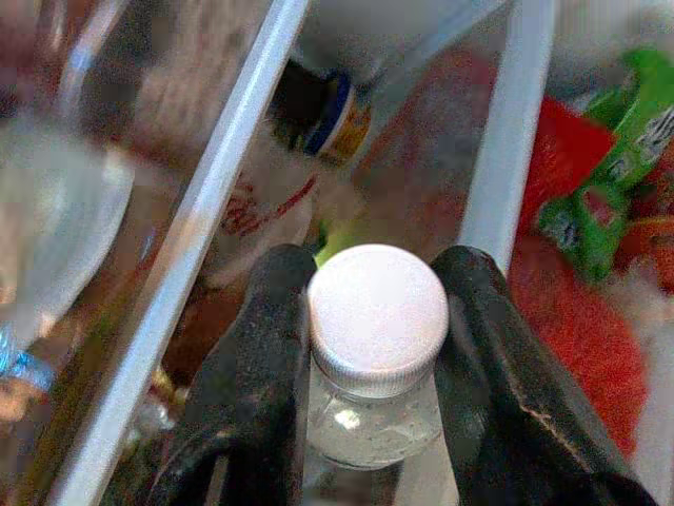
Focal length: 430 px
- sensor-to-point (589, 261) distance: 329mm
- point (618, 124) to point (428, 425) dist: 339mm
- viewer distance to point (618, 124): 334mm
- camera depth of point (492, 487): 65mm
